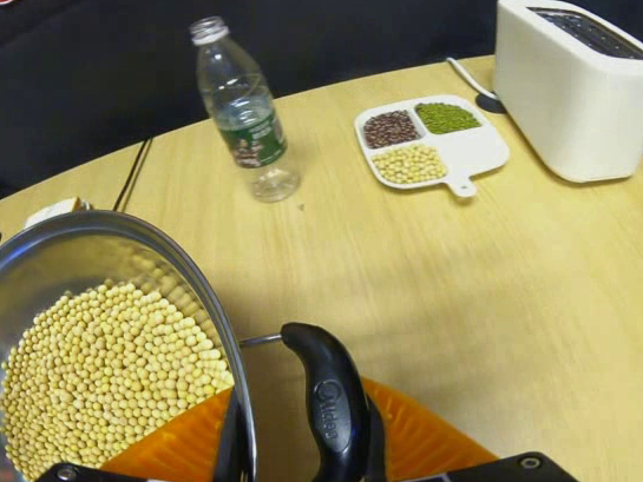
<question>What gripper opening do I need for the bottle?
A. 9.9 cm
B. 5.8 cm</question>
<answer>B</answer>
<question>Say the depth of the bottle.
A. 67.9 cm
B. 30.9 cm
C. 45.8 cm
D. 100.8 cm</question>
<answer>B</answer>
